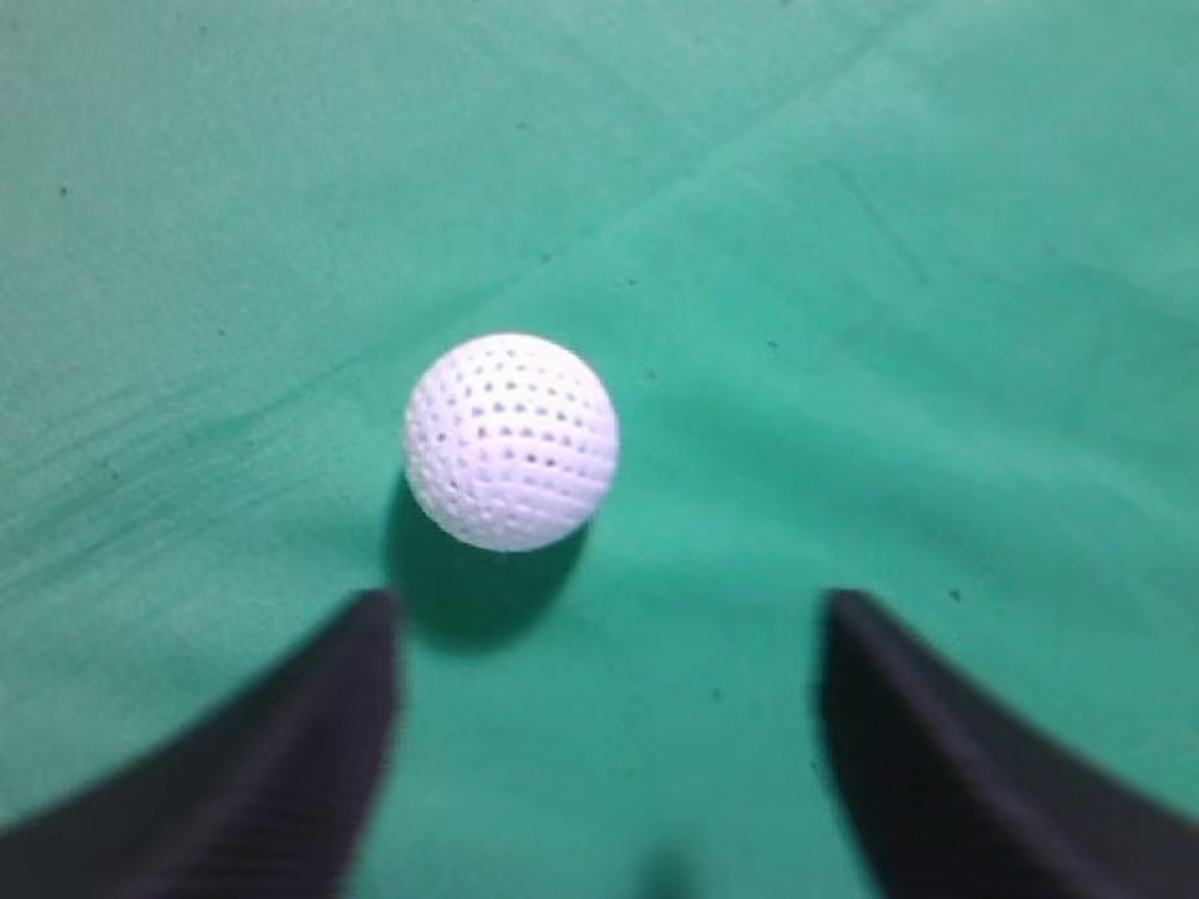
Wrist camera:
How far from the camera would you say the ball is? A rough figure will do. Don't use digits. one hundred fifty-five millimetres
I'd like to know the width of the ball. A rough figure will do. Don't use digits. thirty-eight millimetres
